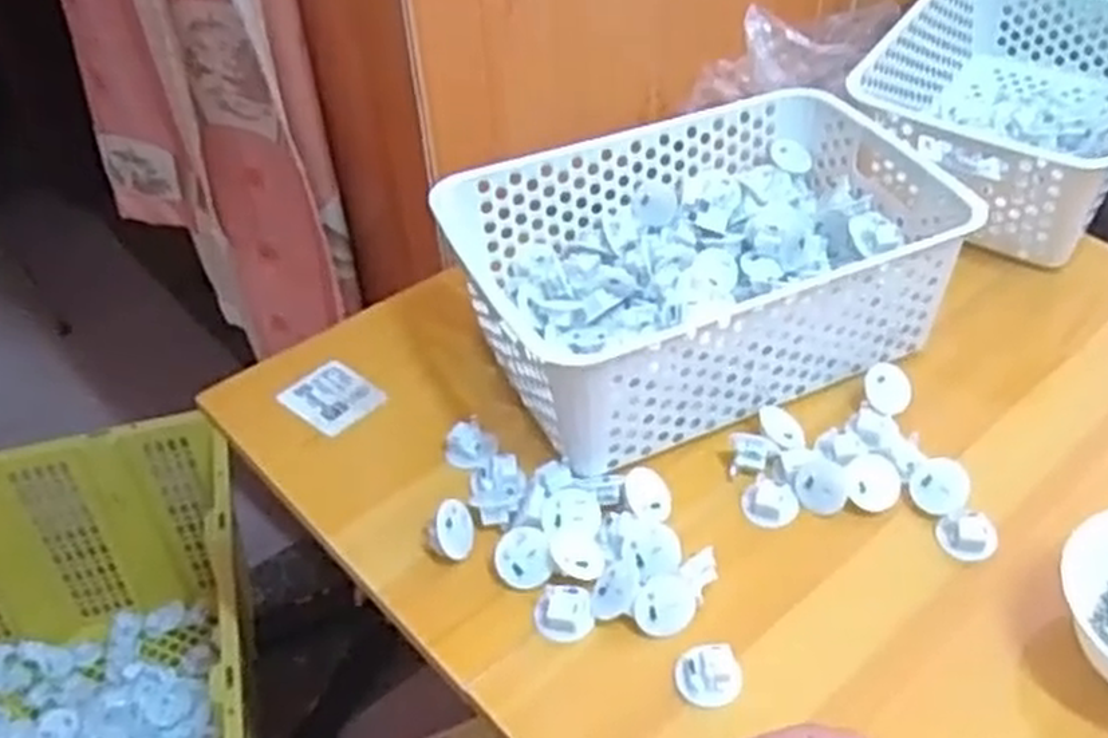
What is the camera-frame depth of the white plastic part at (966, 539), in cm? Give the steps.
Edge pixels: (935, 536), (998, 536)
Physical size across the line of sight ≈ 3.6 cm
Size in the image = 998 - 935 = 63 px
Focal length ≈ 1020 px
Distance = focal length × physical size / size in the image = 1020 × 3.6 / 63 = 58.3 cm
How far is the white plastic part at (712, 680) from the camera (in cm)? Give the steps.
Edge pixels: (672, 675), (743, 675)
Physical size across the line of sight ≈ 3.6 cm
Size in the image = 743 - 672 = 71 px
Distance = focal length × physical size / size in the image = 1020 × 3.6 / 71 = 51.7 cm
